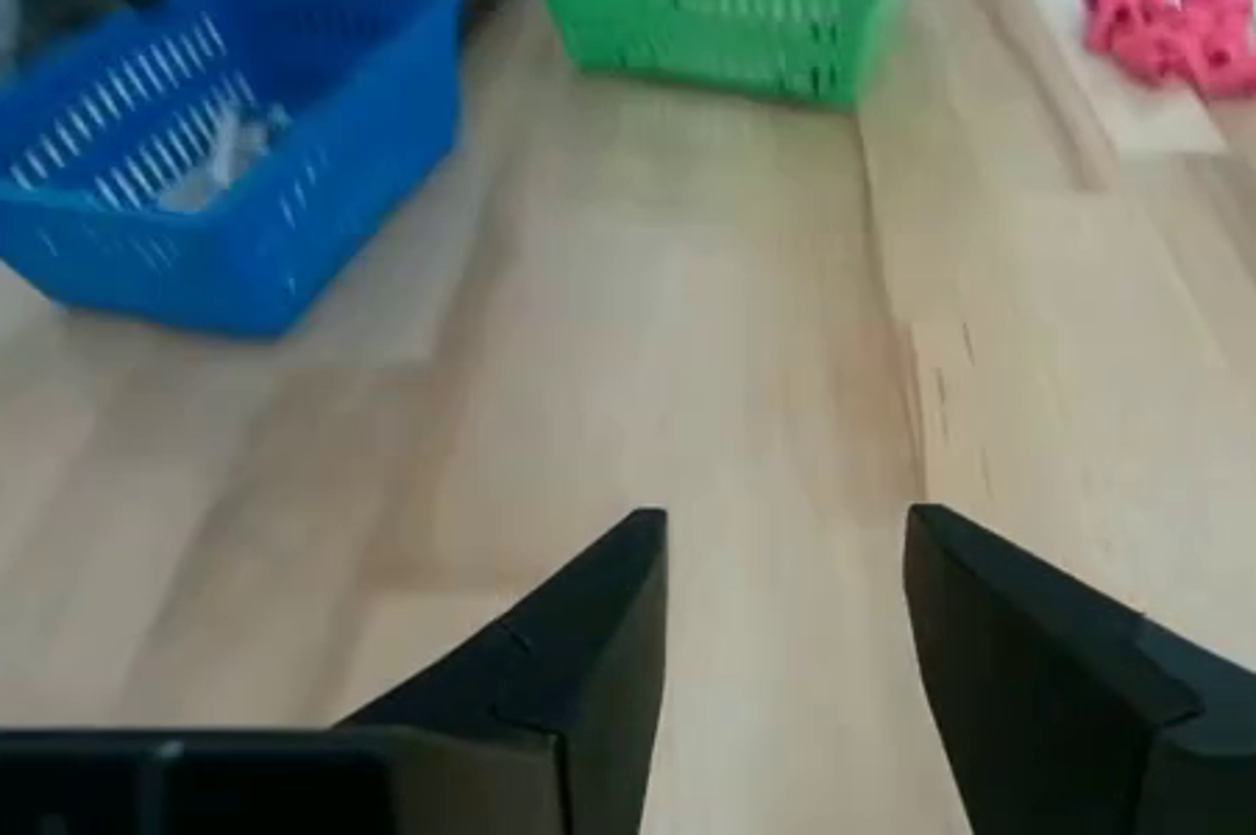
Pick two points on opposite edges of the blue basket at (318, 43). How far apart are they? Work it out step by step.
Physical size ≈ 15.7 cm
Edge pixels: (24, 277), (455, 21)
Apparent size = sqrt((455 - 24)^2 + (277 - 21)^2) = 501 px
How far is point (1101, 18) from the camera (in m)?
0.388
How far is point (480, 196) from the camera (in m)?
0.328
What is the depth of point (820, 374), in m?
0.257
